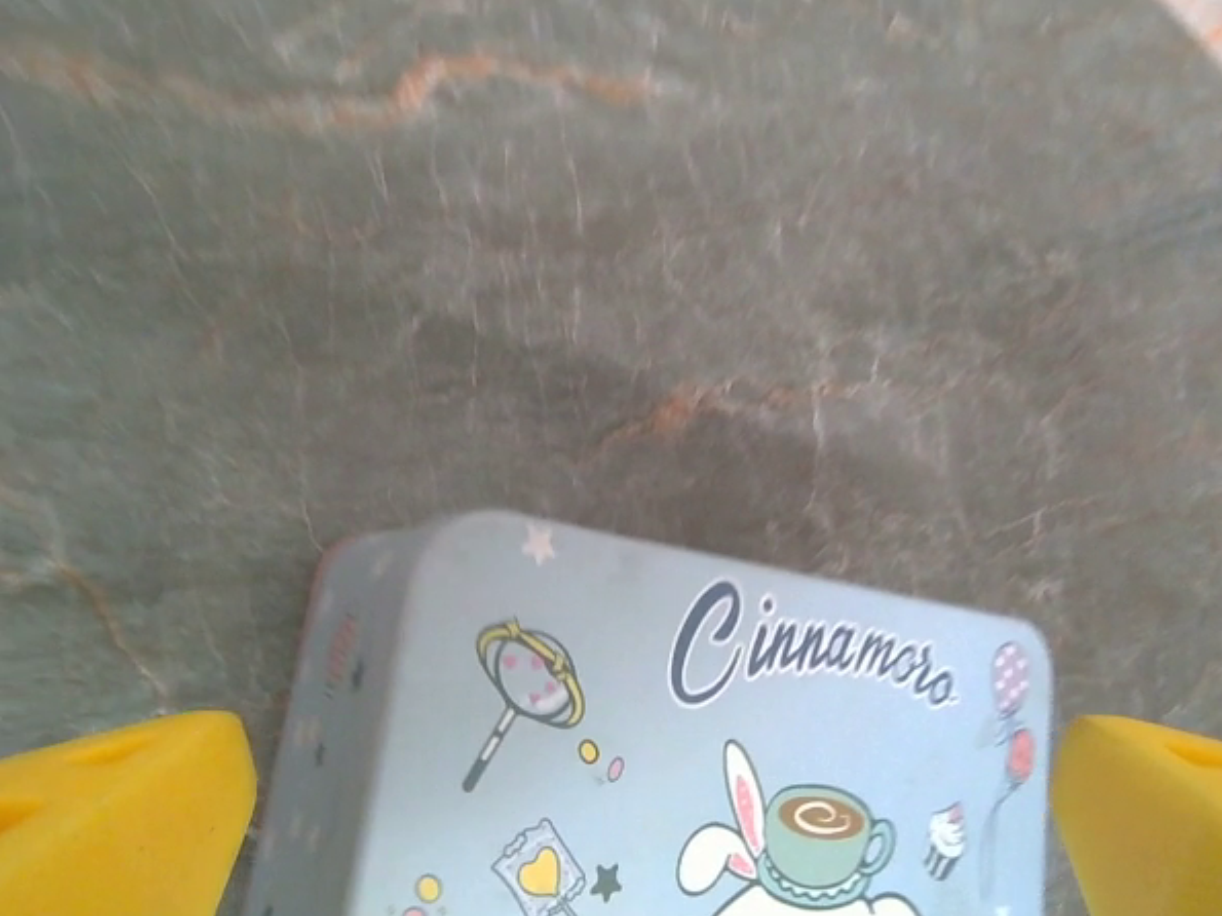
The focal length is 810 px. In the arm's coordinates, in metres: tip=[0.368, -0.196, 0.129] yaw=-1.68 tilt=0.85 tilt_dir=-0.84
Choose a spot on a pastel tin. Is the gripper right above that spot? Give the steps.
Pastel tin: at (561, 734)
Where the gripper would land: (503, 709)
Error right in the picture ≈ 0.010 m
Error up in the picture ≈ -0.005 m
Picture right, in the arm's axes = (cos(yaw), sin(yaw)) = (cos(-1.68), sin(-1.68)) = (-0.109, -0.994)
Picture up, in the arm's axes = (-sin(yaw), cos(yaw)) = (0.994, -0.109)
Move = error right × picture right + error up × picture up = 0.010 × (-0.109, -0.994) + (-0.005) × (0.994, -0.109) = (-0.006, -0.009) m
New position = tip + move = (0.368, -0.196) + (-0.006, -0.009) = (0.362, -0.205) m
Distance to move = √((-0.006)² + (-0.009)²) = 0.011 m
Lined up (within 0.02 m)? 0.011 < 0.02, so yes
